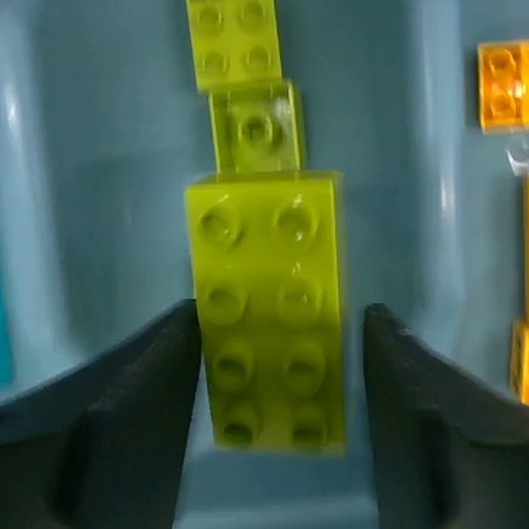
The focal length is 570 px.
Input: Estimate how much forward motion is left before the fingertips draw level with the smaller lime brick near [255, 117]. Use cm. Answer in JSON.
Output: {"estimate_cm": 8.5}
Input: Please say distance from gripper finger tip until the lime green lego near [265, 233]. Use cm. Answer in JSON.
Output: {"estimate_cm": 3.0}
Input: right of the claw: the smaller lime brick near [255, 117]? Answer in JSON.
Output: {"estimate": false}
